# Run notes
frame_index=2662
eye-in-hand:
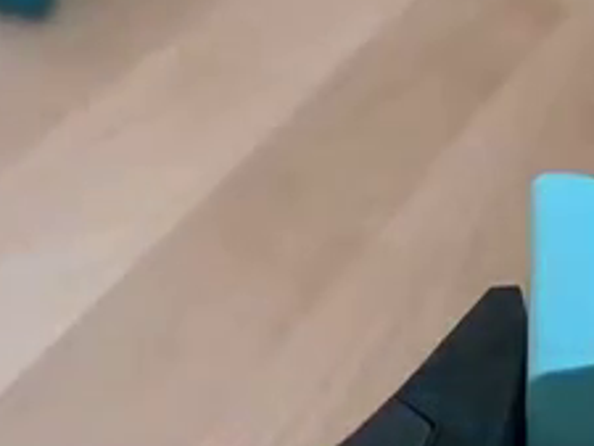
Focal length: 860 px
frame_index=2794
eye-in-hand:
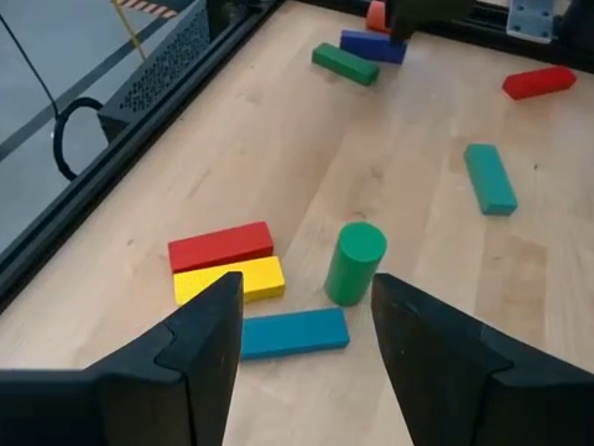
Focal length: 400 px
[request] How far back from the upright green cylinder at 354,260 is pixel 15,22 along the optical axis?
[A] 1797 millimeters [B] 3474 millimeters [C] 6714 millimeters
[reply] A
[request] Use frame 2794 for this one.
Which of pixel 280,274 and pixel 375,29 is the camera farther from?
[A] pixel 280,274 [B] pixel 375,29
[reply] B
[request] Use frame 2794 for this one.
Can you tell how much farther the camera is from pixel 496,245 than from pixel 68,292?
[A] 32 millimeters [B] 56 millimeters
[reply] B
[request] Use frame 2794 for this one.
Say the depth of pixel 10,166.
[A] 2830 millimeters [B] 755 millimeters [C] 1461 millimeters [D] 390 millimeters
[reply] C
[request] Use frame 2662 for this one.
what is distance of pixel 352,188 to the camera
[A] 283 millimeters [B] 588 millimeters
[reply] A
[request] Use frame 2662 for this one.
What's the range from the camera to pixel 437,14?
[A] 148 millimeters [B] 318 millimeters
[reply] B
